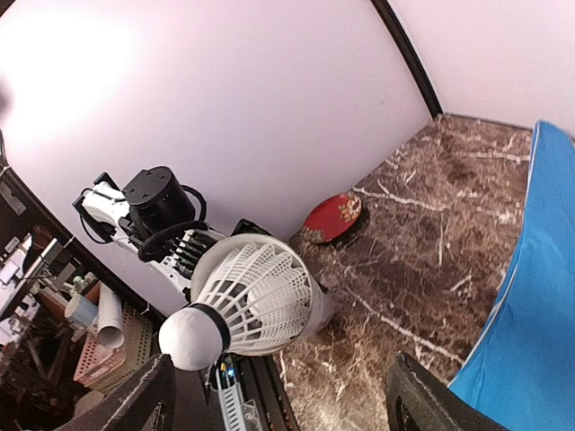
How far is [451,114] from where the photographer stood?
72.9 cm

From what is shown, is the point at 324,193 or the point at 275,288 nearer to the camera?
the point at 275,288

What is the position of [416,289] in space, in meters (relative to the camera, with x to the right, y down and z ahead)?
(0.215, 0.115, 0.442)

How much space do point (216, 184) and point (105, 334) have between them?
453 mm

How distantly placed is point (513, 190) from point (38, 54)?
1.022 meters

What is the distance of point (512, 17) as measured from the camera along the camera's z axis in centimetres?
37.9

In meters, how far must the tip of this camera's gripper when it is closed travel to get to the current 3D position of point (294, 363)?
0.431

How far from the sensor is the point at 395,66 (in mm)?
746

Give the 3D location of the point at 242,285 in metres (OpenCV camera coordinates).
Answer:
(-0.018, 0.034, 0.150)

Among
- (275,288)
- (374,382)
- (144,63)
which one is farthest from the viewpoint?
(144,63)

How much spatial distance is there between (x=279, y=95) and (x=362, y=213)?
33.4 centimetres

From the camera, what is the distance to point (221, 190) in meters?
0.725

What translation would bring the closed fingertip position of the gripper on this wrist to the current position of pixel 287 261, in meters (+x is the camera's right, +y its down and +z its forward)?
(0.004, -0.028, 0.064)

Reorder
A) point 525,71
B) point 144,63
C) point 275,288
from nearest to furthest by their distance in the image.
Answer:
point 275,288 < point 525,71 < point 144,63

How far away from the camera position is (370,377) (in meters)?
0.379

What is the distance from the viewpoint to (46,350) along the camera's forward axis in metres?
2.714

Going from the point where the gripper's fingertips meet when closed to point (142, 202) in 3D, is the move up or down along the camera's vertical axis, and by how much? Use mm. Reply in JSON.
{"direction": "up", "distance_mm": 65}

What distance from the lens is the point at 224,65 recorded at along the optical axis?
63.1cm

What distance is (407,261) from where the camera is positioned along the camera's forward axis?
494mm

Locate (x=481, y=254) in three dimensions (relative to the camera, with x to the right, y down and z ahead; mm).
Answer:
(313, 60, 405)

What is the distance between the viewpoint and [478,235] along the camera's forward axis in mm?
431

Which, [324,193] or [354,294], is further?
[324,193]

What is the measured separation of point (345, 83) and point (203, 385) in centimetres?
77.3

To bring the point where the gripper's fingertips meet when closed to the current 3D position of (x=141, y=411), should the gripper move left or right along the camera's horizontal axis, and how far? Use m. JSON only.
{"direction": "left", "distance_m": 0.039}

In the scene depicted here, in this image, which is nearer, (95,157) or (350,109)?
(95,157)

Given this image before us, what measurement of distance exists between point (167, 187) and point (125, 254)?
541 millimetres

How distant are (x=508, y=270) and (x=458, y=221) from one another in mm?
149
